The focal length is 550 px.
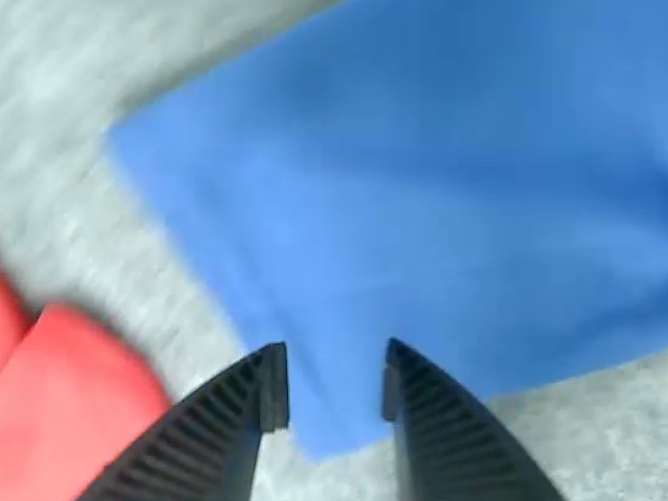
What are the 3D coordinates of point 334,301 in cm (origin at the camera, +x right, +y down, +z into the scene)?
(0.0, 1.9, 20.8)

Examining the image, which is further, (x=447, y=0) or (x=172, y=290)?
(x=172, y=290)

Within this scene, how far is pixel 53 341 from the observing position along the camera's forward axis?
0.623 ft

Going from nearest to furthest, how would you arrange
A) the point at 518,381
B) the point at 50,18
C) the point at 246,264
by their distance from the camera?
the point at 50,18, the point at 246,264, the point at 518,381

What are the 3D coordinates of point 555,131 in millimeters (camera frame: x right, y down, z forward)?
(74, -40, 188)

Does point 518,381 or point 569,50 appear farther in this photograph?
point 518,381

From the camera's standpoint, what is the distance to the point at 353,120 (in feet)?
0.60

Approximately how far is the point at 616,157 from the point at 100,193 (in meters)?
0.18

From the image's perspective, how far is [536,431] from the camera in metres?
0.23

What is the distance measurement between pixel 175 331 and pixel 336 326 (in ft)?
0.20

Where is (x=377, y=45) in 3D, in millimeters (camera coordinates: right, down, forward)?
(14, -64, 176)

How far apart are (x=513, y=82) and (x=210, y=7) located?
0.10 m

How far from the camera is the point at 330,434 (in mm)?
230

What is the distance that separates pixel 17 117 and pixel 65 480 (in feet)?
0.45

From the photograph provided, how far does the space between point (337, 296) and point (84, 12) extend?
0.12 metres

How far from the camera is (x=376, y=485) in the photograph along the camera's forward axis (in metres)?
0.24

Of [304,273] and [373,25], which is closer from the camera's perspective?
[373,25]

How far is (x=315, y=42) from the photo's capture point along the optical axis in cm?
17.4

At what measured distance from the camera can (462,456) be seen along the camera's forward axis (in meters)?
0.09

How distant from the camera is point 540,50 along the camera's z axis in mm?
178

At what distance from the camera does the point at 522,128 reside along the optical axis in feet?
0.61

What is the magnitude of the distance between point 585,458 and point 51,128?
247mm

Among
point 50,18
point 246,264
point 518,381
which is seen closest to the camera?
point 50,18
